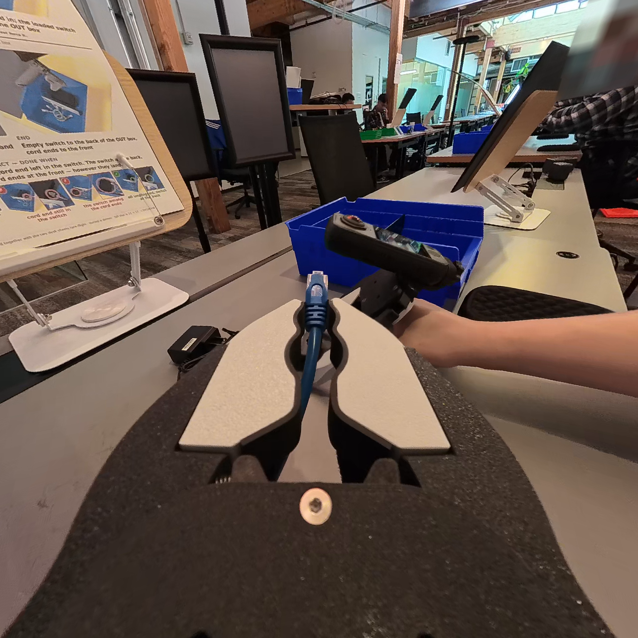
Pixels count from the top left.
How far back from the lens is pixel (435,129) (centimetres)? Around 490.0 cm.
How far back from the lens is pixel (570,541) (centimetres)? Around 17.7 cm.
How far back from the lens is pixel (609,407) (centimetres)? Around 25.4 cm.
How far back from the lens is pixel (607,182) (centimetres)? Around 150.3 cm.
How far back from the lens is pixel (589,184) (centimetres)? Around 156.6 cm.
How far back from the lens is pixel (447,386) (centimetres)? Around 8.0 cm.
